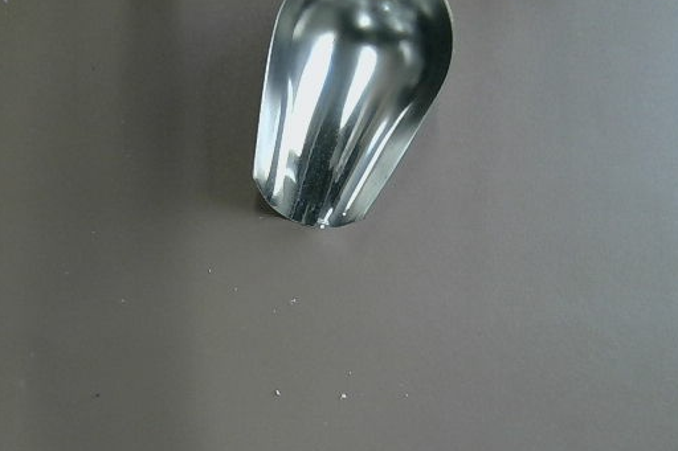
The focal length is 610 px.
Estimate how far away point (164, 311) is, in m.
0.363
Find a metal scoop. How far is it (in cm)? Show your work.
Position in the image: (363, 33)
Endpoints: (265, 78), (428, 107)
Size in the image = √((428 − 265)² + (107 − 78)²) = 166 px
Physical size ≈ 9.1 cm
Distance from the camera = focal length × physical size ÷ size in the image = 610 × 9.1 ÷ 166 = 33.4 cm
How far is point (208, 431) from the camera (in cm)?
36.4
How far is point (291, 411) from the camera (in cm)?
36.5
